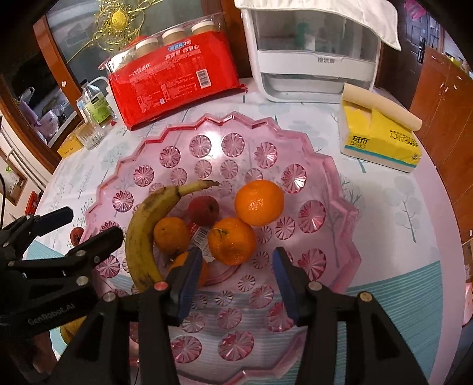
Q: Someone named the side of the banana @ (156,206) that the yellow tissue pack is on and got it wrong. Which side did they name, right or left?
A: left
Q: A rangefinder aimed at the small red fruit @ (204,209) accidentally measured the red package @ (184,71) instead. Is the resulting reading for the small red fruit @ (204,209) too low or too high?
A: too high
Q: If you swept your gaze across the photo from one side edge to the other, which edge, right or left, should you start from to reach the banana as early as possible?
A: left
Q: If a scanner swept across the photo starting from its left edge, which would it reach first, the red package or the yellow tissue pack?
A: the red package
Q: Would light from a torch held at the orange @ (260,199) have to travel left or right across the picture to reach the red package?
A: left
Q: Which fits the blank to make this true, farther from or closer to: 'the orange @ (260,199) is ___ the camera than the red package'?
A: closer to
